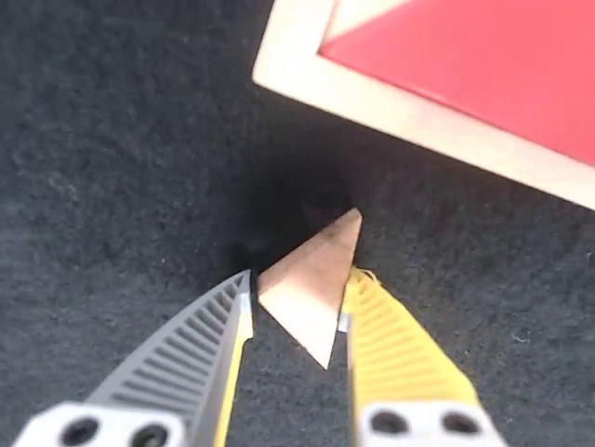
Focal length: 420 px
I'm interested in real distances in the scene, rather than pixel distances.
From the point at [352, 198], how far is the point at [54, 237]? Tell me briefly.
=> Best guess: 9.5 cm.
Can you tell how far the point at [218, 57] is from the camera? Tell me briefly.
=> Roughly 11.5 cm.
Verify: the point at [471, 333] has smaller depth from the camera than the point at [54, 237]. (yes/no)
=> No
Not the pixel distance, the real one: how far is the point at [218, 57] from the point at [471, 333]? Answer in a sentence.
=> The distance is about 13.2 cm.
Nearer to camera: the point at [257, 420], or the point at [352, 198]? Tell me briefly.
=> The point at [352, 198], it seems.
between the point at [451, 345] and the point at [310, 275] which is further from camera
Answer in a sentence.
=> That's the point at [451, 345].
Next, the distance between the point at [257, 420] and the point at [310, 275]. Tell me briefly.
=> approx 8.8 cm
